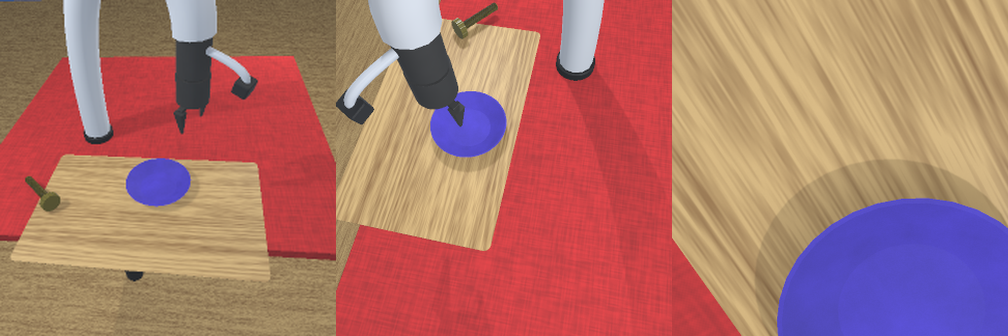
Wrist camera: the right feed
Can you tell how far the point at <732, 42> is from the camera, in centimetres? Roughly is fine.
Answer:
31 cm or so.
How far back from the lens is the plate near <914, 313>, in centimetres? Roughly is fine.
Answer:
It's roughly 35 cm from the lens.
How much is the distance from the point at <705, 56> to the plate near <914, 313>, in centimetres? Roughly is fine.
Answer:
Estimated: 20 cm.
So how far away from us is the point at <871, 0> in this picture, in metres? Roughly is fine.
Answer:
Its depth is about 0.30 m.
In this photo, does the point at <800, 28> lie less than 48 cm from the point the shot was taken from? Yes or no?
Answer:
yes
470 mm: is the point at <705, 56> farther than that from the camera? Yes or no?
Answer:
no
